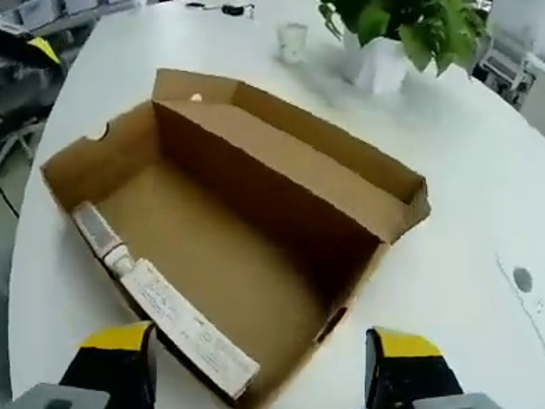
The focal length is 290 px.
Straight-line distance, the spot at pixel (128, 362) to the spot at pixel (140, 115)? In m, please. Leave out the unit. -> 0.290
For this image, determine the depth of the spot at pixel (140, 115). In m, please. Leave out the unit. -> 0.299
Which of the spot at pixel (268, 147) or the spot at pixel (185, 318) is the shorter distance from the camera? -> spot at pixel (185, 318)
